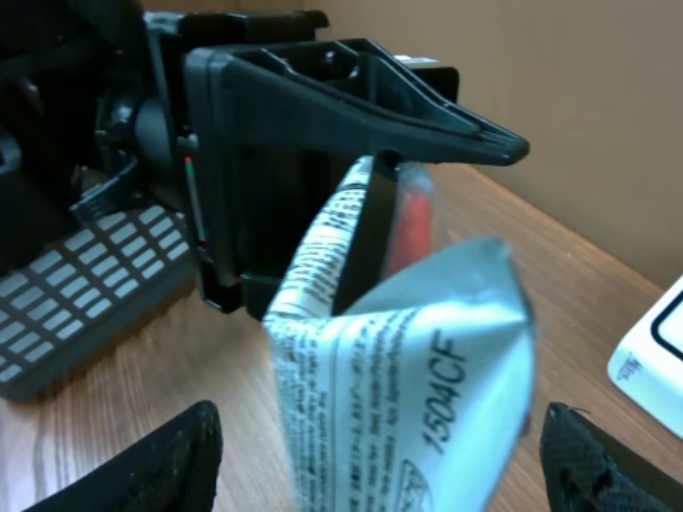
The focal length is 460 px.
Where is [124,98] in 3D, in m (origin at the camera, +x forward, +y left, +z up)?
(0.184, 0.083, 0.061)

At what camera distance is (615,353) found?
388 mm

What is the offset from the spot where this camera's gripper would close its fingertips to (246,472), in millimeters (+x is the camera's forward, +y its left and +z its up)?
(344, 95, -168)

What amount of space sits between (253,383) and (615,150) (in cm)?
44.7

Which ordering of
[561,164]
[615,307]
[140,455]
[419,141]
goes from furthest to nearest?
[561,164]
[615,307]
[419,141]
[140,455]

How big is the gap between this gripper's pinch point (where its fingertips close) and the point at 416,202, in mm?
47

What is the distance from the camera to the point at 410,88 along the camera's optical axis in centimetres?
14.5

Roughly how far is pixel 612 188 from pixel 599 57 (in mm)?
139

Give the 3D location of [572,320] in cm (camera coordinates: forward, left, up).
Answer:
(45.9, -24.0, -6.7)

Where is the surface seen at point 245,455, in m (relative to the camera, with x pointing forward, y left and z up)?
(0.450, 0.091, -0.191)

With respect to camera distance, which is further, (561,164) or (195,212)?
(561,164)

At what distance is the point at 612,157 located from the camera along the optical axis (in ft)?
1.478

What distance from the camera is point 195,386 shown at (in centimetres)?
51.6

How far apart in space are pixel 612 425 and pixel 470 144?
0.381 metres

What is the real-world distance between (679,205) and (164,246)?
0.557 meters

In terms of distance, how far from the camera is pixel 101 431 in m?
0.507

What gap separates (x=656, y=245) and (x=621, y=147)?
11.3cm

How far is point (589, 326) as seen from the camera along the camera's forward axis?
44.9cm

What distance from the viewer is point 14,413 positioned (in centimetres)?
55.0

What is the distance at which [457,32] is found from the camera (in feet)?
1.812

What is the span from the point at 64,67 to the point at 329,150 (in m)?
0.120

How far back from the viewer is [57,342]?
0.539 meters

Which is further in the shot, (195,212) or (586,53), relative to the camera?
(586,53)

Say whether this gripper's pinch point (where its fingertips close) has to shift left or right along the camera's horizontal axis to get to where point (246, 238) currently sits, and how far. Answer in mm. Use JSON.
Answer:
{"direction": "left", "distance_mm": 39}

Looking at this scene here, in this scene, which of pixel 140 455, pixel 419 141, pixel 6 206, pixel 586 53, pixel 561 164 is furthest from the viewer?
pixel 561 164

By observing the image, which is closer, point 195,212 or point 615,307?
point 195,212

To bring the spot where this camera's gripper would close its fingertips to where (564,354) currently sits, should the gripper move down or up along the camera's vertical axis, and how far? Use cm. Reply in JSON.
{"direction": "down", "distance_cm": 6.3}
